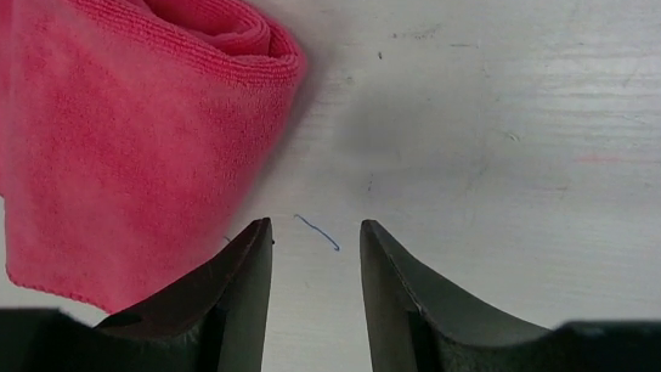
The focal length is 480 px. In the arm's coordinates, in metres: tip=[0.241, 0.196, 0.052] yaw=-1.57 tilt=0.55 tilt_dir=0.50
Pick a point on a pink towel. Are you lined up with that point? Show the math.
Pink towel: at (100, 84)
Where the gripper would land: (347, 177)
Gap right in the picture ≈ -0.071 m
Gap up in the picture ≈ 0.042 m
Picture right, in the arm's axes = (cos(yaw), sin(yaw)) = (cos(-1.57), sin(-1.57)) = (0.001, -1.000)
Picture up, in the arm's axes = (-sin(yaw), cos(yaw)) = (1.000, 0.001)
Move = gap right · picture right + gap up · picture up = -0.071 · (0.001, -1.000) + 0.042 · (1.000, 0.001) = (0.042, 0.071) m
New position = tip + move = (0.241, 0.196) + (0.042, 0.071) = (0.283, 0.267) m
Length of the move = √(0.042² + 0.071²) = 0.082 m
Lined up (within 0.02 m)? 0.082 ≥ 0.02, so no
